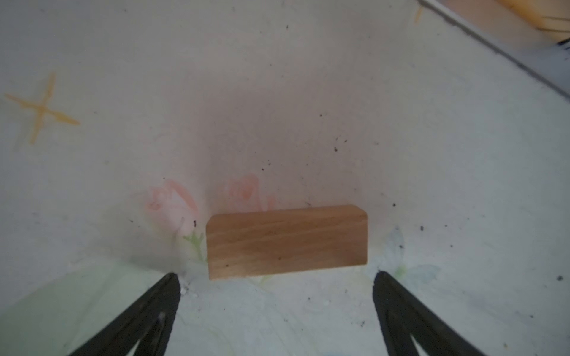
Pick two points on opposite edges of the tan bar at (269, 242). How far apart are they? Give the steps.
Physical size ≈ 7.5 cm
Edge pixels: (206, 247), (368, 236)
Size in pixels = sqrt((368 - 206)^2 + (247 - 236)^2) = 162 px
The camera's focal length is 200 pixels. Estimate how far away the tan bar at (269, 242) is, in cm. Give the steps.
Distance = focal length * physical size / size in pixels = 200 * 7.5 / 162 = 9.3 cm
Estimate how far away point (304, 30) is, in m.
0.099
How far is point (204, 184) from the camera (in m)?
0.100
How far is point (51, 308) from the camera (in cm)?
9.8
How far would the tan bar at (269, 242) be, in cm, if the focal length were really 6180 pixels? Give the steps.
Distance = focal length * physical size / size in pixels = 6180 * 7.5 / 162 = 286.1 cm
